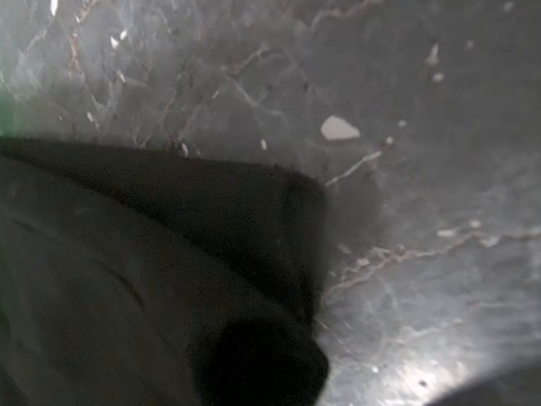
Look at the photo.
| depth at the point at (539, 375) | 7.7 cm. |
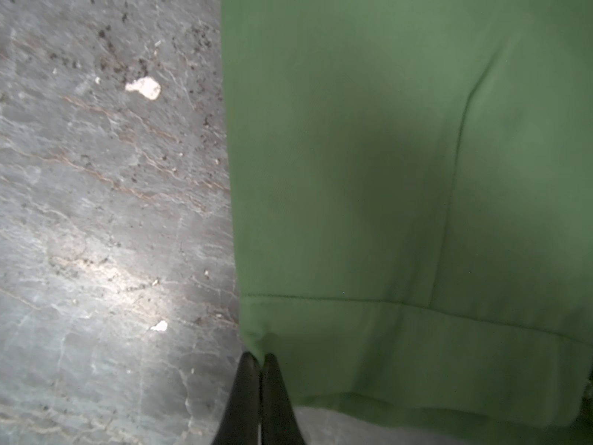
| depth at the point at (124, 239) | 9.1 cm. |
